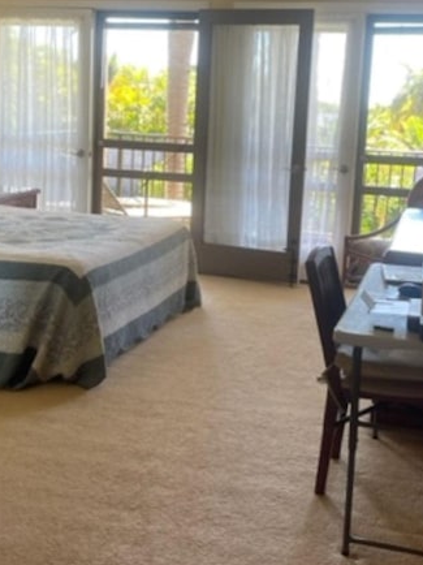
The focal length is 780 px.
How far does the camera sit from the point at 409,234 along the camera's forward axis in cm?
392

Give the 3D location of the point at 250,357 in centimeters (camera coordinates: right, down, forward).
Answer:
(21, 41, 436)

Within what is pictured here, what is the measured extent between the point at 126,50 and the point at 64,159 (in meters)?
1.07

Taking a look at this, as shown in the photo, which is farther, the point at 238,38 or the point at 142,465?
the point at 238,38

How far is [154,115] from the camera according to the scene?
6.40 metres

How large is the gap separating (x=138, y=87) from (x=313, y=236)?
1.90 meters

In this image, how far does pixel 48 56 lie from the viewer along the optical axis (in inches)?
250

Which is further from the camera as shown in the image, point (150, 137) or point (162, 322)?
point (150, 137)

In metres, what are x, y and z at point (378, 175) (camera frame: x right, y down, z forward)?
(1.30, -0.84, 6.06)

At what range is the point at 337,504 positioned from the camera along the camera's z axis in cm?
284

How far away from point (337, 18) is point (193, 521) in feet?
14.0

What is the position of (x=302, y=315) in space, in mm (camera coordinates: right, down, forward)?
(603, 213, 5208)

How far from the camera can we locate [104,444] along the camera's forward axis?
3.21 meters

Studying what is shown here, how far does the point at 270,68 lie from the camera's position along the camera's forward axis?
5.85m

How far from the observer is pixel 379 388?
8.90 ft

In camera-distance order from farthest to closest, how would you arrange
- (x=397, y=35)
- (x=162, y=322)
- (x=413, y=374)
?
(x=397, y=35) > (x=162, y=322) > (x=413, y=374)

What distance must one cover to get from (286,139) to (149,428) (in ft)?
10.4

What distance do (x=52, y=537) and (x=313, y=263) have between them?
4.15 feet

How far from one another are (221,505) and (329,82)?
3998 millimetres

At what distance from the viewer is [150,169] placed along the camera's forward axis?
6520mm

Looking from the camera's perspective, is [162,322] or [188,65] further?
[188,65]

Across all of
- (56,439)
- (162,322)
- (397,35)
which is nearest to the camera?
(56,439)

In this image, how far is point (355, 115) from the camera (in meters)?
5.89
